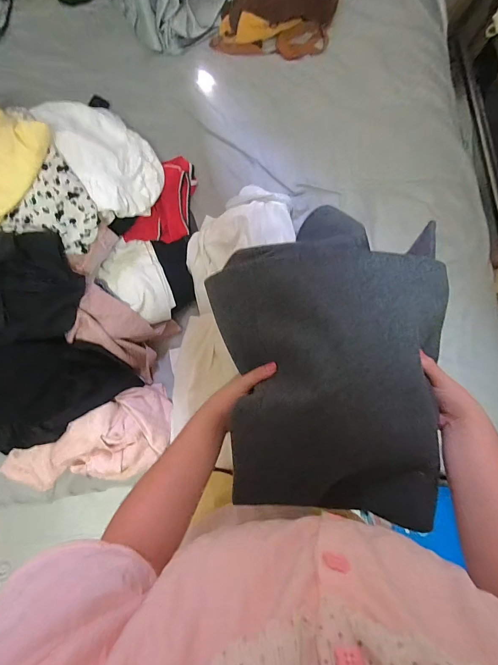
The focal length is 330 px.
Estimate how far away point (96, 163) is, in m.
0.677
